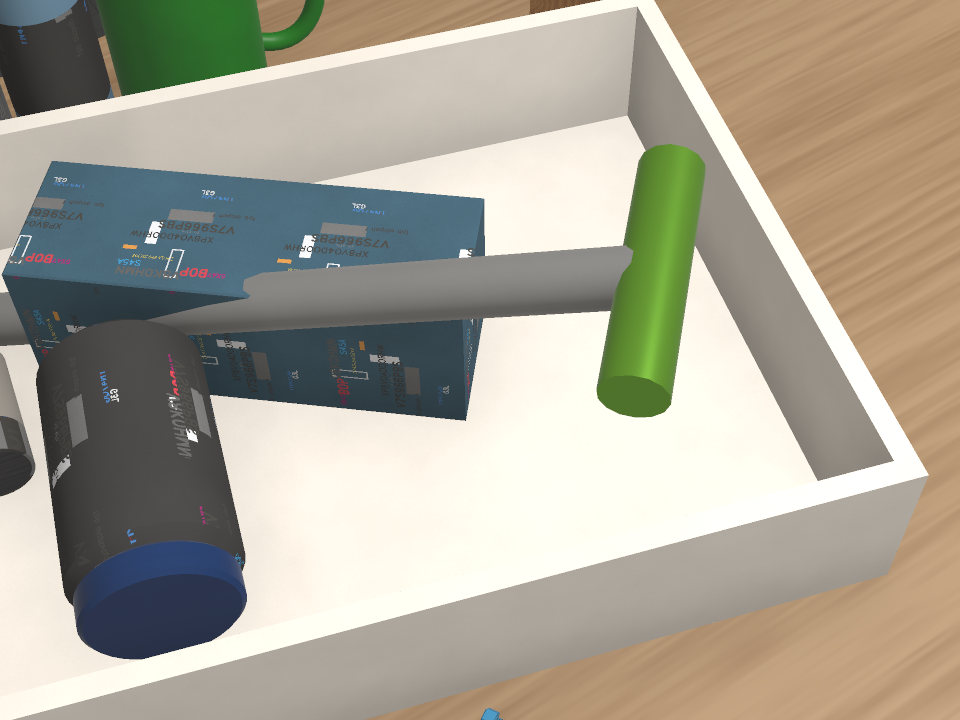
Prompt: what depth is the hammer near [506, 289] at
In inches, please.
Response: 22 inches

Prompt: What's the distance from my viewpoint to the jar near [139, 490]? In inches, please.
Response: 22 inches

Prompt: Could you estimate how far the box near [229, 238] is from the camera? In inches, please.
Response: 25 inches

Prompt: Range to point [395, 673]? In inches, please.
Response: 22 inches

Prompt: For this image, determine the depth of point [315, 63]. In inches, please.
Response: 27 inches

Prompt: If you measured straight from point [175, 160] to the jar near [139, 490] with a ruler, what would you get? In inches, please.
Response: 9 inches

Prompt: Which sits further from the lens, point [175, 160] or point [172, 282]?
Response: point [175, 160]

